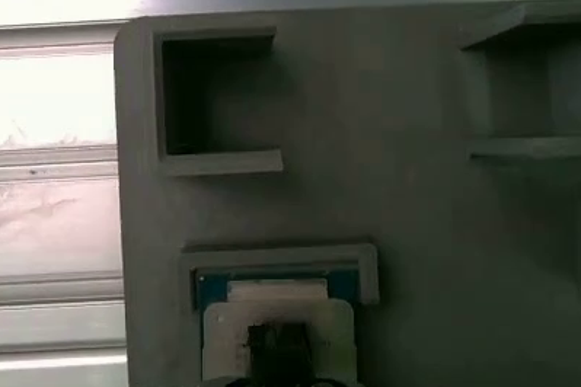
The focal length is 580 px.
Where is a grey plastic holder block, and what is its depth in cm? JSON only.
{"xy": [559, 73], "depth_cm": 17.3}
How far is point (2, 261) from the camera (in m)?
0.18
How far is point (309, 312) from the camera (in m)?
0.16
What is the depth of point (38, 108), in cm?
18.4
